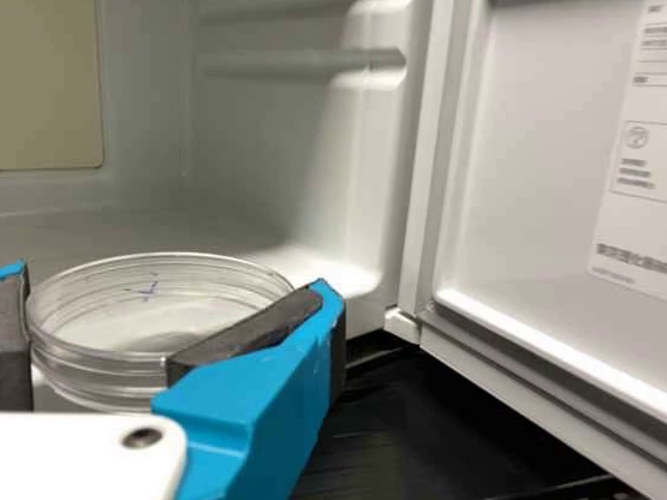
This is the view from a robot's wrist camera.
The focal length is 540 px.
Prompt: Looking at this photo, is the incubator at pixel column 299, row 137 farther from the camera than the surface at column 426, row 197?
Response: yes

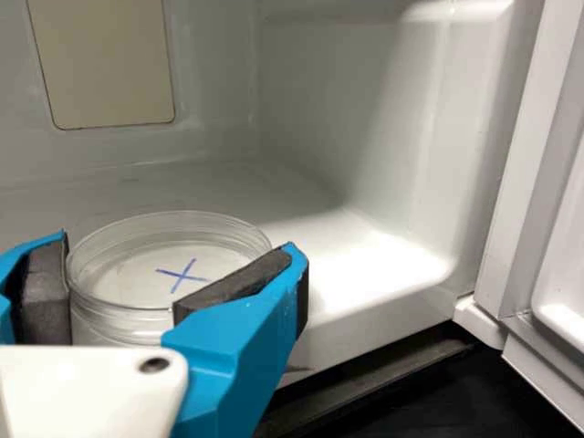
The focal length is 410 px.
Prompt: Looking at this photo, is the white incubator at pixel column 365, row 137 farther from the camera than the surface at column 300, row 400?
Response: yes

